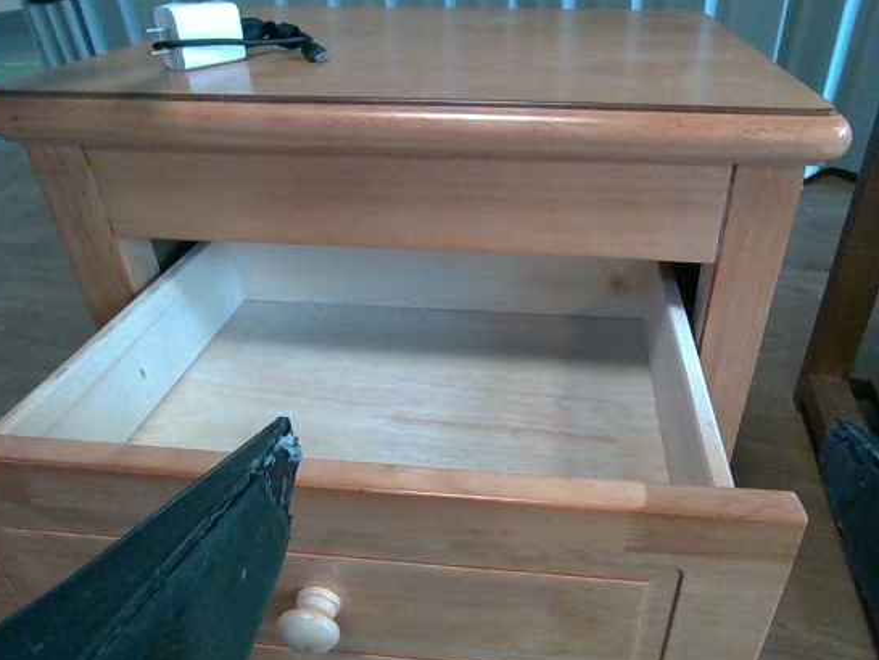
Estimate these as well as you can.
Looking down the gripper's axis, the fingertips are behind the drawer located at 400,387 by 28 centimetres.
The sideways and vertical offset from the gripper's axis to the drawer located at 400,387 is 8 centimetres left and 21 centimetres down.
